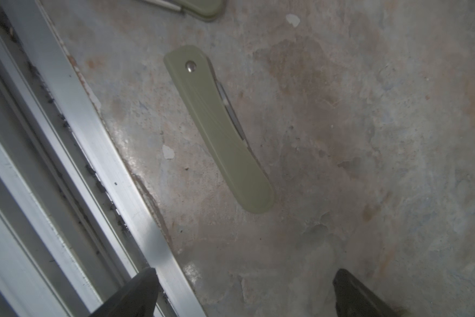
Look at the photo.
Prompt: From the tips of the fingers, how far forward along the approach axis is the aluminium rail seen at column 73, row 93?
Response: Still 4.9 cm.

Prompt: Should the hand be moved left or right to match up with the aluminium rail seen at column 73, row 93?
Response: Confirmed: left.

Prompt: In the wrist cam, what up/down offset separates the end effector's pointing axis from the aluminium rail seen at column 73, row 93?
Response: Roughly 7.9 cm up.

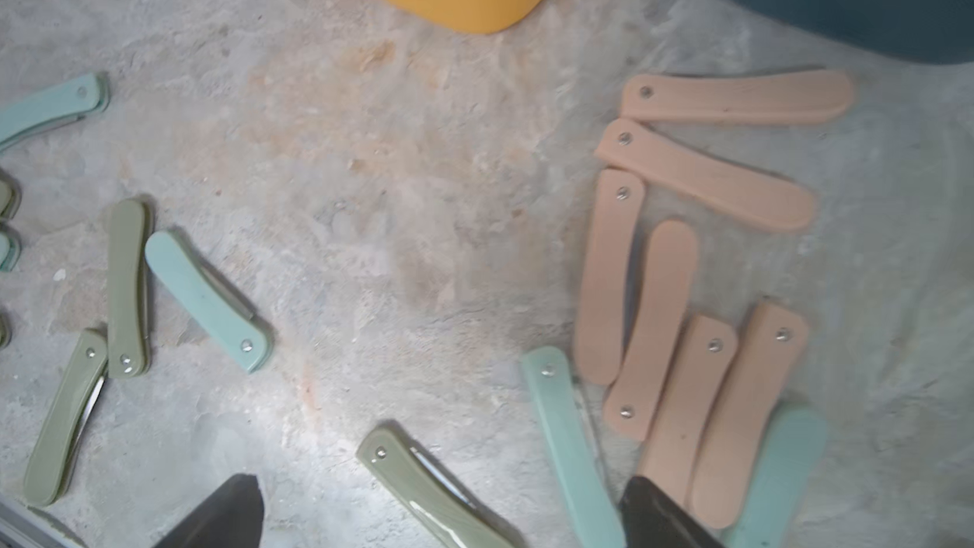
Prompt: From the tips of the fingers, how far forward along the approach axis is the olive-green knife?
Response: Still 6.7 cm.

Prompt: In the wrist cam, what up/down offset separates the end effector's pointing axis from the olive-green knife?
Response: Roughly 10.8 cm down.

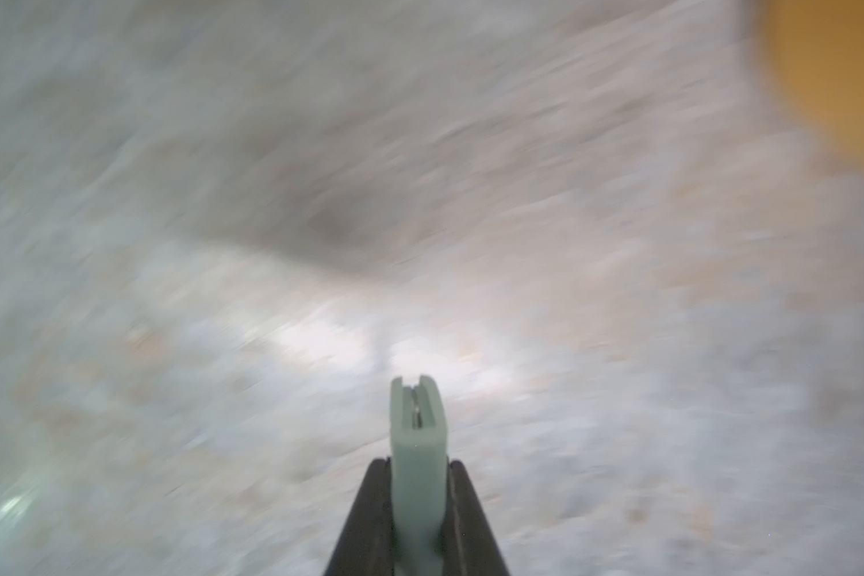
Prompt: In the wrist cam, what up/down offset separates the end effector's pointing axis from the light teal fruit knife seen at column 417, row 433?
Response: Roughly 2.8 cm up.

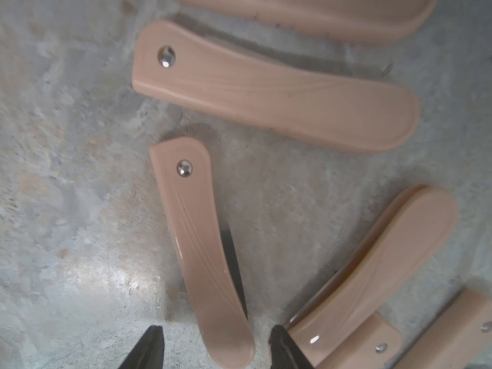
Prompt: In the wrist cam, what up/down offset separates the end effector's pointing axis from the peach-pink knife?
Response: Roughly 3.8 cm up.

